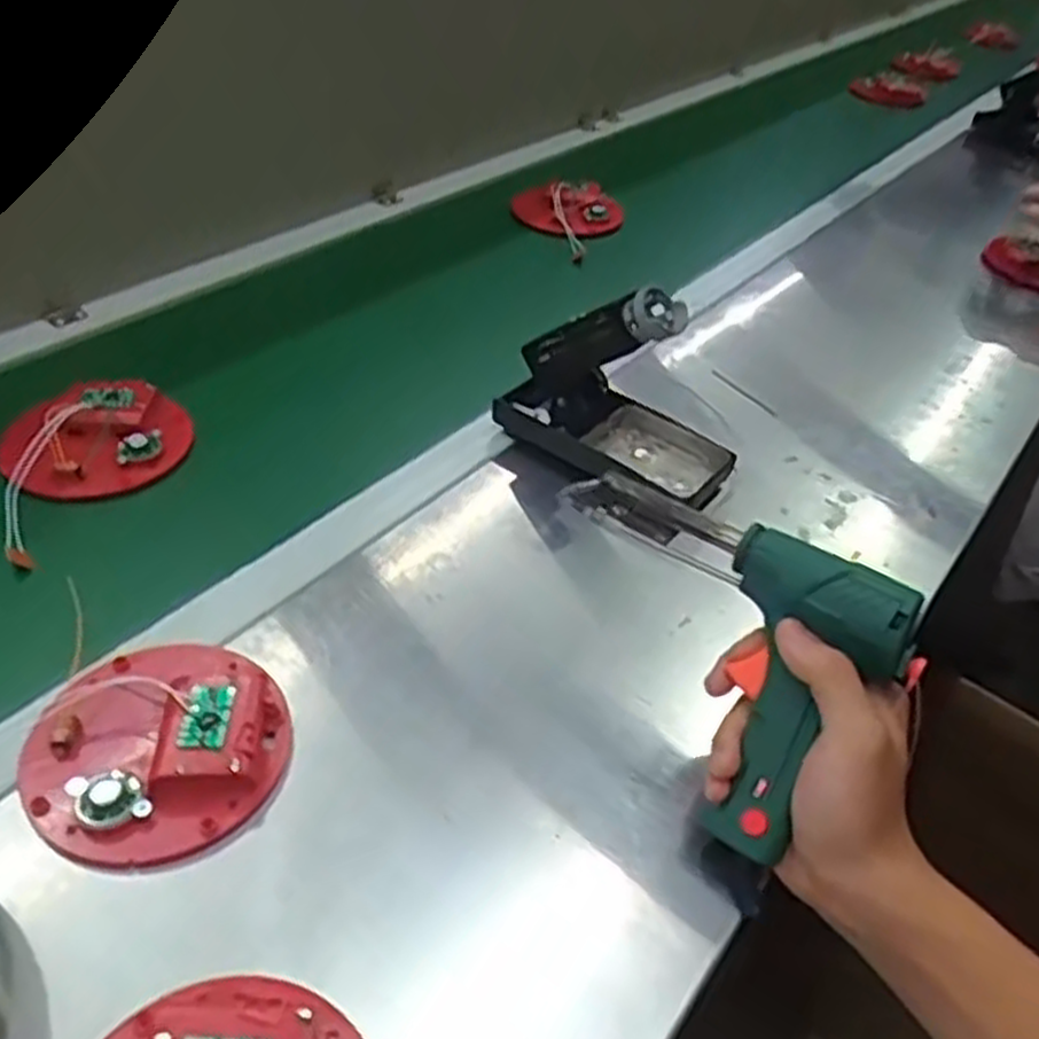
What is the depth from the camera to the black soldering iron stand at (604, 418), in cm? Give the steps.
Edges: (521, 349), (737, 460)
Physical span parallel to the image plane ≈ 17.0 cm
Span in pixels = √((737 − 521)² + (460 − 349)²) = 243 px
Focal length ≈ 900 px
Distance = focal length × physical span / span in pixels = 900 × 17.0 / 243 = 63.0 cm
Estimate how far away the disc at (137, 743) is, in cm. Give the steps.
Edges: (19, 757), (291, 756)
Physical span parallel to the image plane ≈ 13.3 cm
Span in pixels = √((291 − 19)² + (757 − 756)²) = 272 px
Distance = focal length × physical span / span in pixels = 900 × 13.3 / 272 = 44.0 cm
